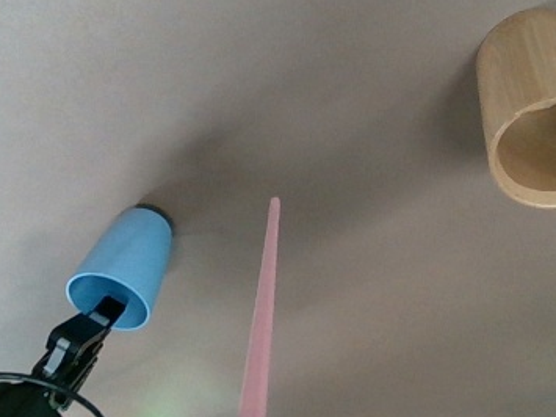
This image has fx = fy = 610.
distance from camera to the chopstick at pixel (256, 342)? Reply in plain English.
The distance between the camera and the chopstick at pixel (256, 342) comes out to 19.0 cm.
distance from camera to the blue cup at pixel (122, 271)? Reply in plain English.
Measured from the camera, the blue cup at pixel (122, 271) is 52.1 cm away.
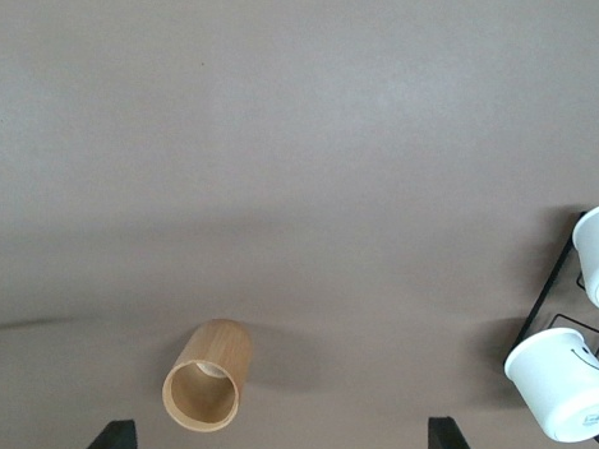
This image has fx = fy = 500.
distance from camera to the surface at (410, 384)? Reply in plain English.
The distance between the camera and the surface at (410, 384) comes out to 63.6 cm.
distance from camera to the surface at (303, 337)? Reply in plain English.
Measured from the camera, the surface at (303, 337) is 62.8 cm away.
